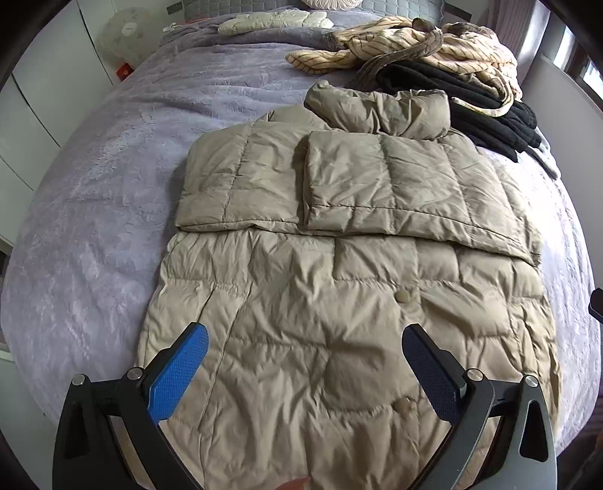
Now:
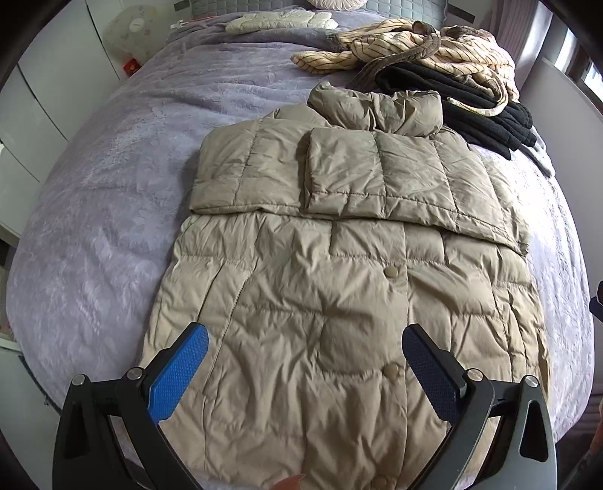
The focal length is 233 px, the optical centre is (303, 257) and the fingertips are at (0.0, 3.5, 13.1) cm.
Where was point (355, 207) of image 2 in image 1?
[361, 222]
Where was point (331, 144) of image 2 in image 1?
[332, 150]
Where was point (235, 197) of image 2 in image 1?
[225, 213]
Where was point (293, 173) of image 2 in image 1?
[290, 183]
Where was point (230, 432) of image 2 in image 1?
[230, 471]
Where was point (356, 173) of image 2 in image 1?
[361, 183]
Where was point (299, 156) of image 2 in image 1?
[296, 163]
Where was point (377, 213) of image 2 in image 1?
[385, 228]
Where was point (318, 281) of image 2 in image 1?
[321, 311]
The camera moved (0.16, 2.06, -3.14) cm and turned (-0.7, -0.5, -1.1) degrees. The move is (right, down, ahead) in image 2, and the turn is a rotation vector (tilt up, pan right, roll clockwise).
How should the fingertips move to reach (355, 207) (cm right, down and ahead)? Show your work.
Match in image 1: (361, 222)
Lens distortion: too large to triangulate
Depth ≈ 25.9 cm
Right of the camera ≈ 5.9 cm
Down from the camera ≈ -5.8 cm
Offset = (right, down, depth) − fingertips = (5.9, -5.8, 25.9) − (0.0, 3.5, 13.1) = (5.9, -9.3, 12.8) cm
Between the fingers? no
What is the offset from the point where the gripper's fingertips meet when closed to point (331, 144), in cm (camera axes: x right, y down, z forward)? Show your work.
Match in image 1: (332, 150)
Lens distortion: small
Without the rotation = (332, 150) rotated by (0.7, 0.5, 1.1) degrees = (336, 147)
Parallax in x = 336 − 331 = 5 px, too small to triangulate
Depth ≈ 28.1 cm
Right of the camera ≈ 3.7 cm
Down from the camera ≈ -14.9 cm
Offset = (right, down, depth) − fingertips = (3.7, -14.9, 28.1) − (0.0, 3.5, 13.1) = (3.7, -18.4, 15.0) cm
Between the fingers? no
